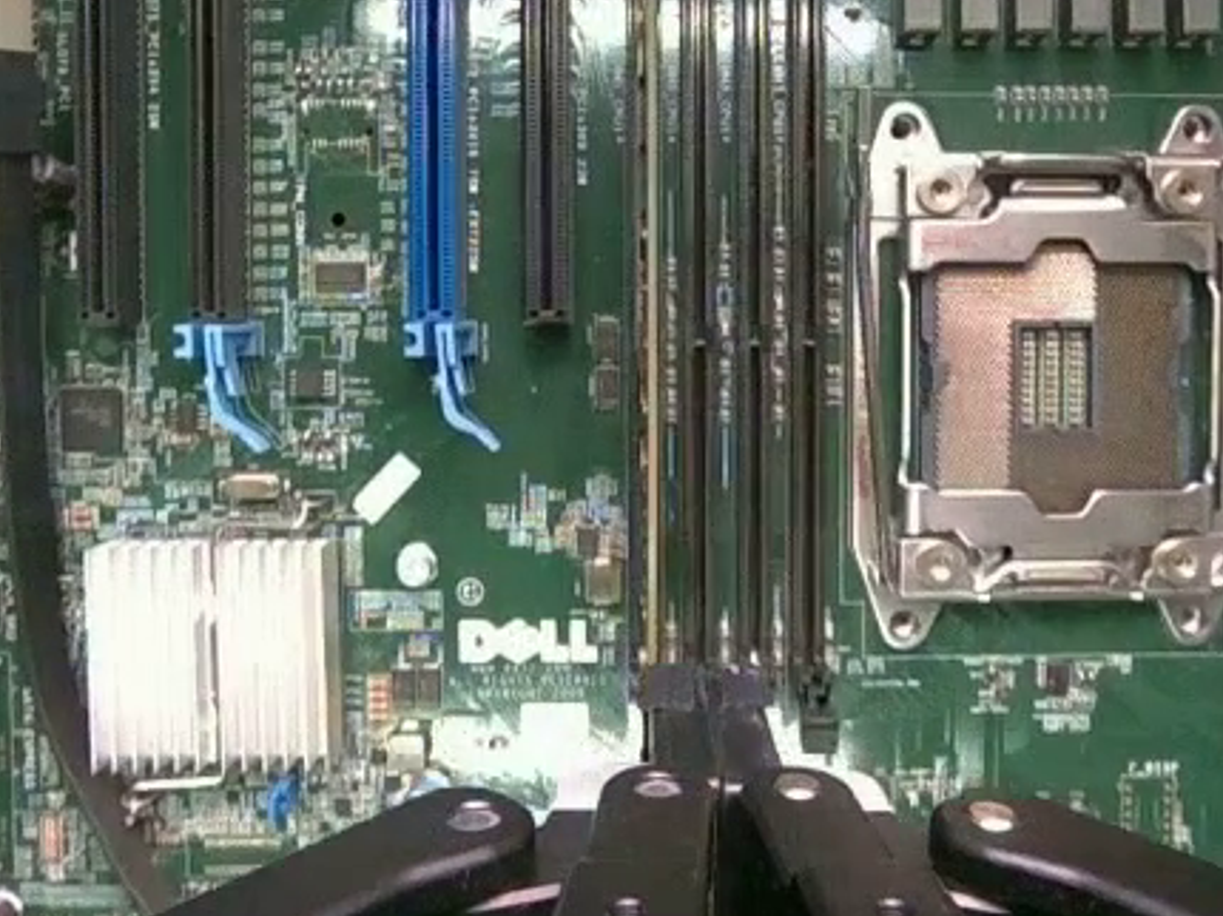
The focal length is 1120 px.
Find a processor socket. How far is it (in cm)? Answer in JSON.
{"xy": [1050, 314], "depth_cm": 21.2}
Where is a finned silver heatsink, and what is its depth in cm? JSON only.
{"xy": [209, 630], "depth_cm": 20.6}
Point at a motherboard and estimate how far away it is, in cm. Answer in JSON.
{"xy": [644, 214], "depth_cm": 21.2}
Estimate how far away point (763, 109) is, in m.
0.21
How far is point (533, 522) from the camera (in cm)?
21.4
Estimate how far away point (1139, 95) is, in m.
0.21
